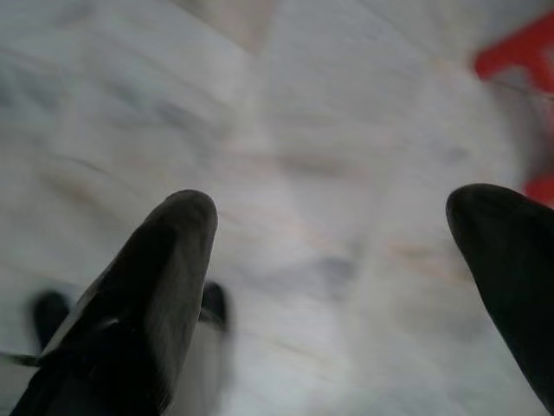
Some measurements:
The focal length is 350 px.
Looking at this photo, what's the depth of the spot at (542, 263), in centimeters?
The depth is 6.6 centimetres.
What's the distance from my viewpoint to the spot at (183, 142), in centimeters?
Looks like 61.4 centimetres.
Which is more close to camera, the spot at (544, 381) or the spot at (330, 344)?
It looks like the spot at (544, 381) is nearer.
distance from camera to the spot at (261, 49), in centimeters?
Around 64.4 centimetres.
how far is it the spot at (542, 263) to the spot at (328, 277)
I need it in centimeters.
~58.2 centimetres
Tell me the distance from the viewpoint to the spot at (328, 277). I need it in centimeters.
Roughly 63.2 centimetres.
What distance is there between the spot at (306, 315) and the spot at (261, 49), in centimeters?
Estimated: 49.4 centimetres.
